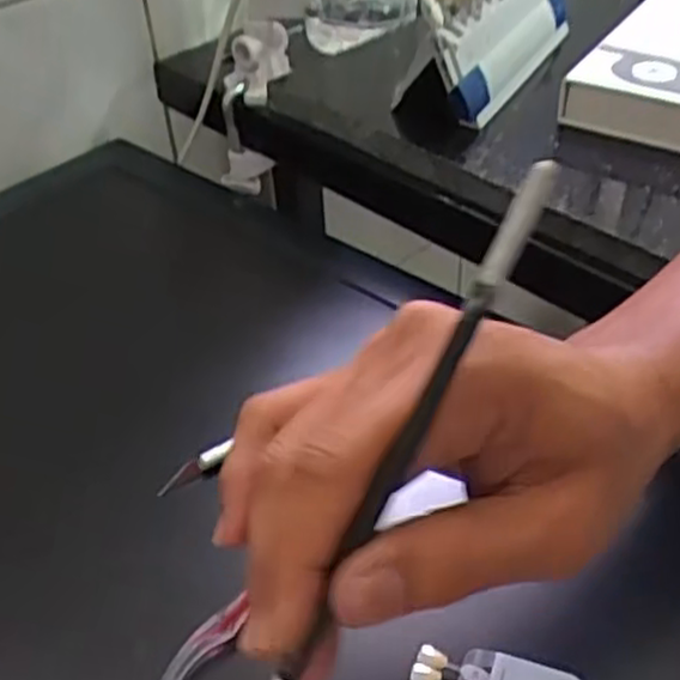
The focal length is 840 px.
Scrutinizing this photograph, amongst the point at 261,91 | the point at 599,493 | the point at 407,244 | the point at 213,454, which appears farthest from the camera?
the point at 261,91

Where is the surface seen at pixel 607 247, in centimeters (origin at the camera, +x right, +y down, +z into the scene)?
(13.9, -4.8, 43.7)

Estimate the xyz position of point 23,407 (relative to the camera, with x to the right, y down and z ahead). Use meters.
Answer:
(-0.233, 0.051, 0.633)

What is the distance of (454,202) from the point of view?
495 mm

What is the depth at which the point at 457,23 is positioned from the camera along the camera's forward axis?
0.505 meters

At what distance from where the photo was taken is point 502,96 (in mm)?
536

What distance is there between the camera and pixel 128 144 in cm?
66.5

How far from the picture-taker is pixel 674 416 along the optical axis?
263 mm

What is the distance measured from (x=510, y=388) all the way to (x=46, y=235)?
460 mm

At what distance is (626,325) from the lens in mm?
298

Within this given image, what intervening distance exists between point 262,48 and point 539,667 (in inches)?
17.15

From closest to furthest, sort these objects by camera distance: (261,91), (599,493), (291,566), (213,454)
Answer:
1. (291,566)
2. (599,493)
3. (213,454)
4. (261,91)

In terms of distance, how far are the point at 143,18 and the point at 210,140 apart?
0.314ft

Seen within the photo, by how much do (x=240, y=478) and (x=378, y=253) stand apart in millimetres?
305

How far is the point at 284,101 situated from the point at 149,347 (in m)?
0.198

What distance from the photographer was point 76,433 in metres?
0.648

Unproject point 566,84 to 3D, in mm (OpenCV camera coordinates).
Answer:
(135, -150, 507)

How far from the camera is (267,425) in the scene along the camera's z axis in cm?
26.8

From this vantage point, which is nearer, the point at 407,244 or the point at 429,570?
the point at 429,570

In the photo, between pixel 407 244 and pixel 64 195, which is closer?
pixel 407 244

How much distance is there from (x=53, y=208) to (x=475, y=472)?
1.499 ft

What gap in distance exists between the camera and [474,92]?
1.685 feet

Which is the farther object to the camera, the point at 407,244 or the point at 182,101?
the point at 182,101
